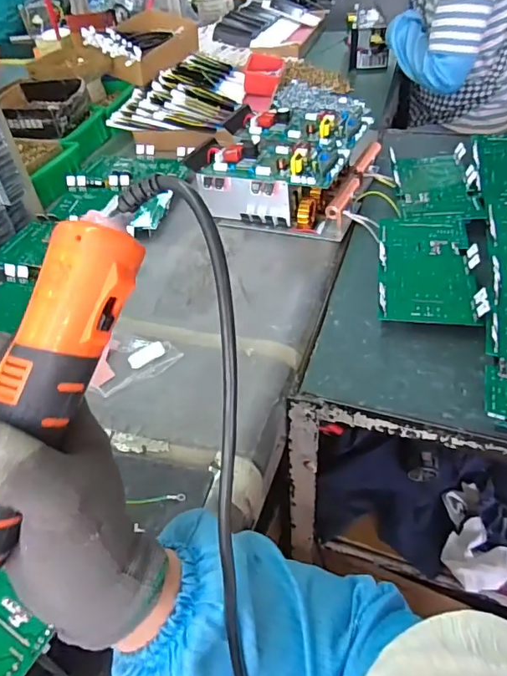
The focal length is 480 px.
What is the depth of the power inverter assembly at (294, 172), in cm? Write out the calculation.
Edges: (210, 146), (369, 146)
True size ~ 29.5 cm
Size in pixels = 369 - 210 = 159 px
Distance from the camera = focal length * true size / size in pixels = 480 * 29.5 / 159 = 89.1 cm
